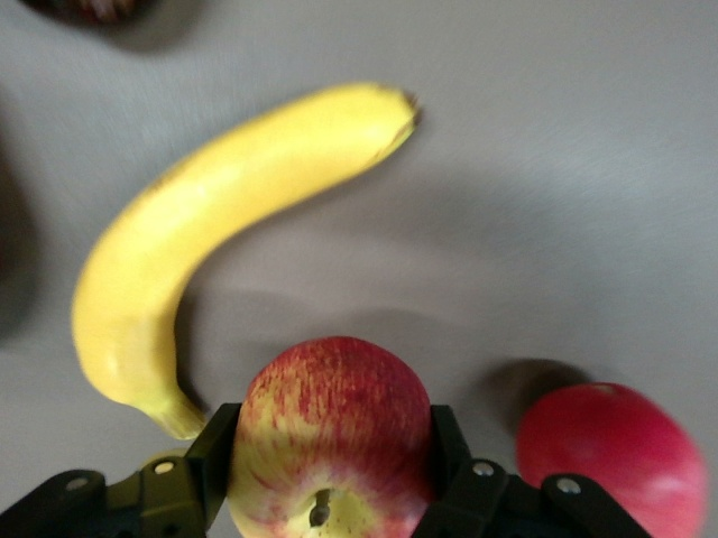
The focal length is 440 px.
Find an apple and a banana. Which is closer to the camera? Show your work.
Apple: at (333, 430), depth ≈ 12.6 cm
Banana: at (214, 224), depth ≈ 16.5 cm
Comparison: 12.6 < 16.5
Answer: apple
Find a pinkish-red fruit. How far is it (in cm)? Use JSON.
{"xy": [611, 454], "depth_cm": 17.5}
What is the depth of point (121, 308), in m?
0.171
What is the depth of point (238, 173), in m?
0.159
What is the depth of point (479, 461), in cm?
11.5
